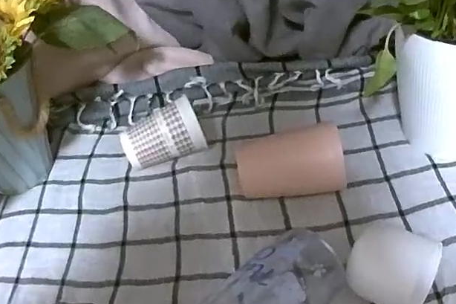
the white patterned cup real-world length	3.8 inches
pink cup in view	true
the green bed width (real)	not found
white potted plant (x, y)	(454, 92)
